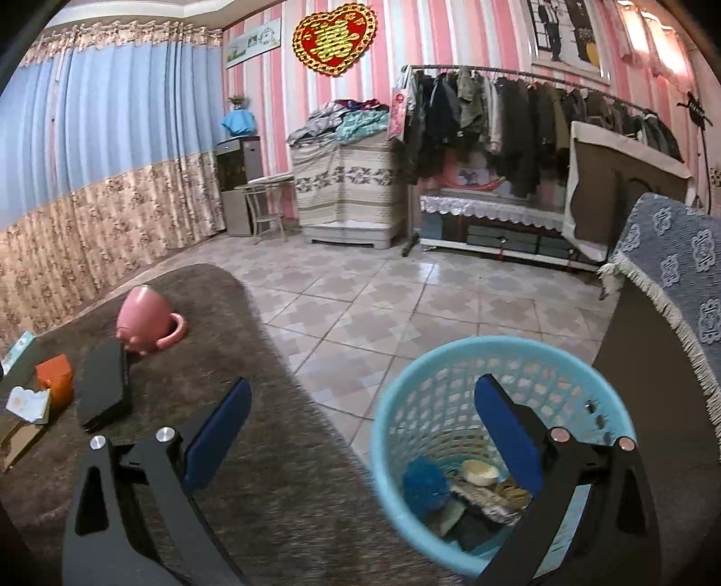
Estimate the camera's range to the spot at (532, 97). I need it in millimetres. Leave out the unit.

1113

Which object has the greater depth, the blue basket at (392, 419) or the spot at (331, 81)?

spot at (331, 81)

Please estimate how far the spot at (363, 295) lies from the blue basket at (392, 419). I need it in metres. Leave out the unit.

1.205

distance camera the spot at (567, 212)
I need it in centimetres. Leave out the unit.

122.2

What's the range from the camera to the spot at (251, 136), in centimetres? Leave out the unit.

225.4

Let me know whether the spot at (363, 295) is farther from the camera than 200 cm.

Nope

